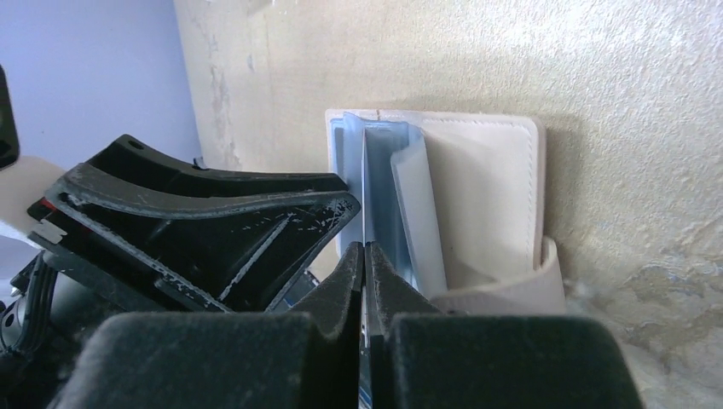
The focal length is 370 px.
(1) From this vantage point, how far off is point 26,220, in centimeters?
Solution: 13.8 cm
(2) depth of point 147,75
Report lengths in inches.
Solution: 24.4 in
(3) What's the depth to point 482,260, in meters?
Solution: 0.150 m
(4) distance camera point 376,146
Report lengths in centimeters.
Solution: 16.7 cm
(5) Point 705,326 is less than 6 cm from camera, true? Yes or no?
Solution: no
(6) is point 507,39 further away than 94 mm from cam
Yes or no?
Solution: yes
